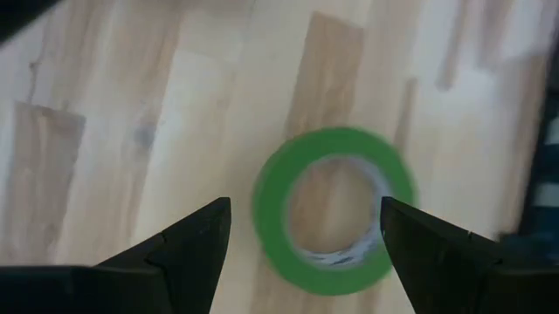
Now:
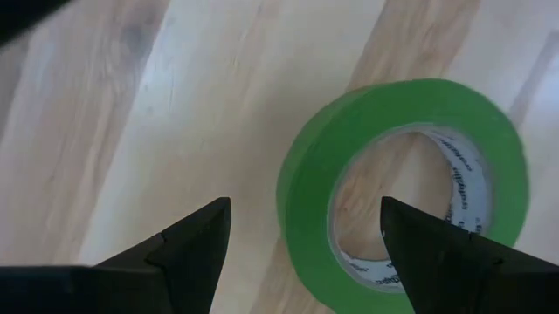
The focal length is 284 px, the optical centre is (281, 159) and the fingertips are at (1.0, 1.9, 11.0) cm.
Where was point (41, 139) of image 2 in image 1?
[90, 213]
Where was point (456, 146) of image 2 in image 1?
[366, 170]
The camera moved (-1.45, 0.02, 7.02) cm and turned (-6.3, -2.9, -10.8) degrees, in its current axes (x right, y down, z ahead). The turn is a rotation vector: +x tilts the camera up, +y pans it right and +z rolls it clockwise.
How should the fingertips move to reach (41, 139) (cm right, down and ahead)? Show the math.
Same point in image 1: (90, 213)
Lens distortion: small
Without the rotation = (90, 213) rotated by (6.3, 2.9, 10.8) degrees = (108, 146)
Parallax in x = 108 - 41 = 67 px
Pixels from centre = 108 - 281 = -173 px
Depth = (focal length · move right - pixels from centre · move ahead) / parallax = (284 · (-1.45) - (-173) · 7.02) / 67 = (-411.8 - (-1214.46)) / 67 = 802.66 / 67 = 12.0 cm
Right of the camera = (x - centre x) · depth / focal length = (41 - 281) · 12.0 / 284 = -10.1 cm
Down from the camera = (y - centre y) · depth / focal length = (139 - 159) · 12.0 / 284 = -0.8 cm
Offset = (right, down, depth) - fingertips = (-10.1, -0.8, 12.0) - (1.0, 1.9, 11.0) = (-11.1, -2.7, 1.0) cm
Is that point where the fingertips would close? no
